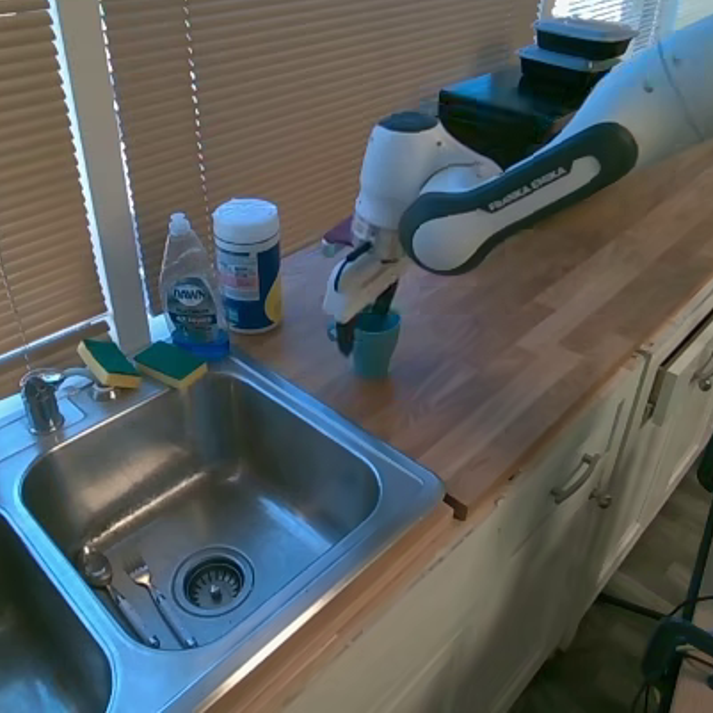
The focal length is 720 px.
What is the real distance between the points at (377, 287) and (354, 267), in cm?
7.9
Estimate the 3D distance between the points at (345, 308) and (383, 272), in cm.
8.5
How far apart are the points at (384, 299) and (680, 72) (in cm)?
50.3
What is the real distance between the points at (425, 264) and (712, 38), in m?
0.34
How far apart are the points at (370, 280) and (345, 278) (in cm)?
5.9
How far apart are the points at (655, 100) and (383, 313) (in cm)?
49.6
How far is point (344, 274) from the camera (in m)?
0.89
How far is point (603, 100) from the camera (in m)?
0.70
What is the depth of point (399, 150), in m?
0.83
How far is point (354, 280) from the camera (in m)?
0.89
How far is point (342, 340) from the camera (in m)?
1.01
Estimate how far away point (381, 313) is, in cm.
106.8
